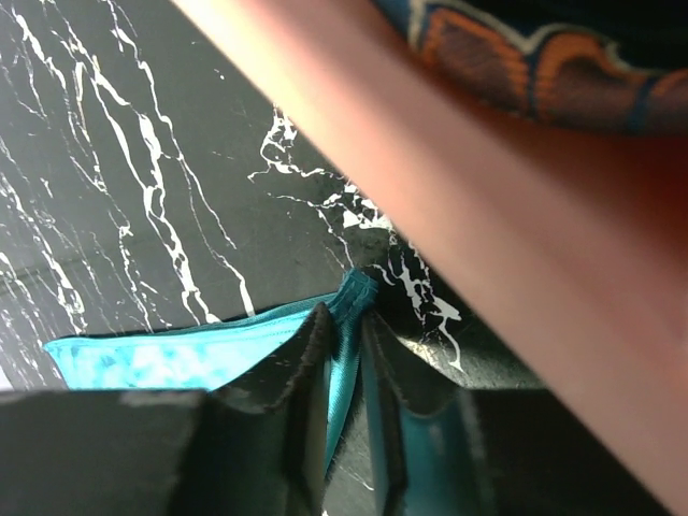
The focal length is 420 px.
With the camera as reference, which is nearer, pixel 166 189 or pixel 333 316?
pixel 333 316

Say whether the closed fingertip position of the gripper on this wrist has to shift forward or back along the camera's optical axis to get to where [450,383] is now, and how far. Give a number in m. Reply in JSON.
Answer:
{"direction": "back", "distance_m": 0.068}

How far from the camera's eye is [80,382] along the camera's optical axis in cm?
41.3

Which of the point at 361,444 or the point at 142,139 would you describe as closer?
the point at 361,444

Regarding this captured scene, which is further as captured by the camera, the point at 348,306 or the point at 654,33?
the point at 348,306

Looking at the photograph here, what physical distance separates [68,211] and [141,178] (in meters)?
0.118

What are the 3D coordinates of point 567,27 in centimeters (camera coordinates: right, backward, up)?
(3.7, -7.1, 4.0)

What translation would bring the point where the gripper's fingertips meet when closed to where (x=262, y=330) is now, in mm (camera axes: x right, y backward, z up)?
(-37, -41, -11)

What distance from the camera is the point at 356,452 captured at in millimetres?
185

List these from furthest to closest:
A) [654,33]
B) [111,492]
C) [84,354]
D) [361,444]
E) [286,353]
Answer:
[84,354] → [361,444] → [286,353] → [654,33] → [111,492]

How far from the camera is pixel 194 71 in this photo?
0.541 ft

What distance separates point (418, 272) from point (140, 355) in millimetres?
238

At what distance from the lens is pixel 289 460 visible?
0.055 meters

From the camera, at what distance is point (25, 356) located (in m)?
0.556

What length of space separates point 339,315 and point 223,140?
0.085m

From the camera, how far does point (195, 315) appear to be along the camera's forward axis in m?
0.231

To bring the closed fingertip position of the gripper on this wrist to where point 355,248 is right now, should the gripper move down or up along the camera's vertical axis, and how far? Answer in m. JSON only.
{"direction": "up", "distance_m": 0.024}

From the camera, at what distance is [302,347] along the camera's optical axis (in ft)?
0.339

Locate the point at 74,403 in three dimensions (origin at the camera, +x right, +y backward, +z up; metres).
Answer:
(-0.022, -0.034, -0.012)

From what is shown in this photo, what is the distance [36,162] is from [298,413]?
0.334 metres

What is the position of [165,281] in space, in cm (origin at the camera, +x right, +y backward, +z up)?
(-10.4, -23.9, -1.1)

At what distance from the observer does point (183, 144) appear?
0.185 metres

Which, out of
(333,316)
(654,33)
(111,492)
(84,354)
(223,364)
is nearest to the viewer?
(111,492)

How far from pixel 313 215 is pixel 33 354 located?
21.37 inches

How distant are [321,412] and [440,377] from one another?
1.23 inches

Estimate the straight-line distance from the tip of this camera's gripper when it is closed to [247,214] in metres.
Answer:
0.061

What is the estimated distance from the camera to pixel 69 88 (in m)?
0.231
